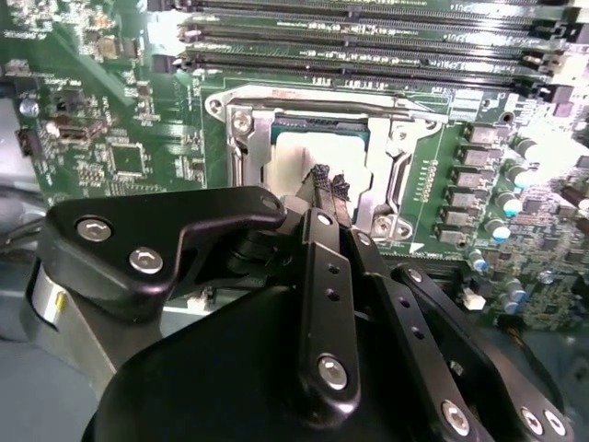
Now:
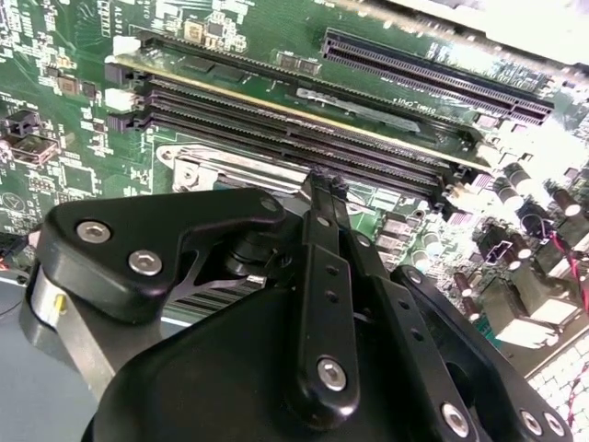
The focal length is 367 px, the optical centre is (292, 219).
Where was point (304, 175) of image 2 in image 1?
[368, 96]
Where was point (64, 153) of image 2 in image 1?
[111, 131]
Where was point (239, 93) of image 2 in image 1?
out of view
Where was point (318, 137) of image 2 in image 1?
[381, 40]
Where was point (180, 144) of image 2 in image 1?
[230, 89]
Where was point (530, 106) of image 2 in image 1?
out of view
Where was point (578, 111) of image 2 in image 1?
out of view
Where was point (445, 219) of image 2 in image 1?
[549, 99]
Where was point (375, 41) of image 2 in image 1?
out of view
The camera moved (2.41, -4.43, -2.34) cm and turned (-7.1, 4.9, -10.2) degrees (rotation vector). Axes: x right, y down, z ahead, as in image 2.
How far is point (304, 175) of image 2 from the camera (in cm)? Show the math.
In image 1: (368, 96)
Lens distortion: small
Without the rotation = (368, 96) rotated by (7.1, -4.9, 10.2) degrees = (364, 59)
Parallax in y = 59 - 175 = -116 px
Pixels from centre = 59 - 219 = -160 px
Depth = (focal length * move down - pixels from centre * move ahead) / parallax = (367 * (-4.43) - (-160) * (-2.34)) / (-116) = (-1625.81 - 374.4) / (-116) = -2000.21 / (-116) = 17.2 cm
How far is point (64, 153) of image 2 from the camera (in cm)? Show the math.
In image 1: (111, 131)
Lens distortion: small
Without the rotation = (111, 131) rotated by (7.1, -4.9, 10.2) degrees = (86, 39)
Parallax in y = 39 - 153 = -114 px
Pixels from centre = 39 - 219 = -180 px
Depth = (focal length * move down - pixels from centre * move ahead) / parallax = (367 * (-4.43) - (-180) * (-2.34)) / (-114) = (-1625.81 - 421.2) / (-114) = -2047.01 / (-114) = 18.0 cm
